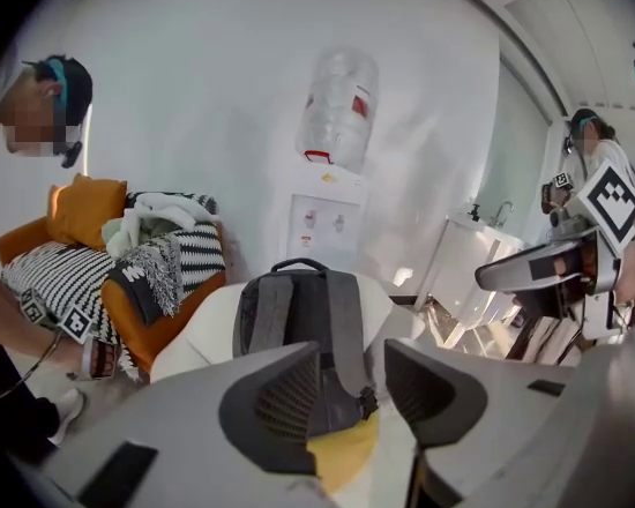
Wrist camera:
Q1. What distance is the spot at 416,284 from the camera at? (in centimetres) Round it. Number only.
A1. 116

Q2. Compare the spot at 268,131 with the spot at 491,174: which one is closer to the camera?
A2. spot at 268,131

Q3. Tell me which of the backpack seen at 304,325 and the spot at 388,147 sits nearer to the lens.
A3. backpack seen at 304,325

